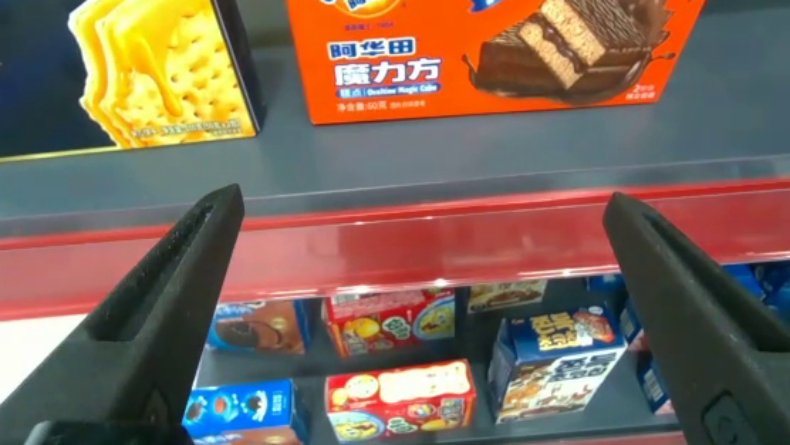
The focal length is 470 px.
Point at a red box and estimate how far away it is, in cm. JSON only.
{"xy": [409, 398], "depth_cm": 43.9}
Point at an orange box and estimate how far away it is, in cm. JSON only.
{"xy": [425, 43], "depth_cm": 19.9}
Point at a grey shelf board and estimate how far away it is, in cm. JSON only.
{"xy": [738, 125], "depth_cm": 21.9}
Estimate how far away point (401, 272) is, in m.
0.201
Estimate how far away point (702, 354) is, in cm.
8.7
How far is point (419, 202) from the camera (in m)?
0.197
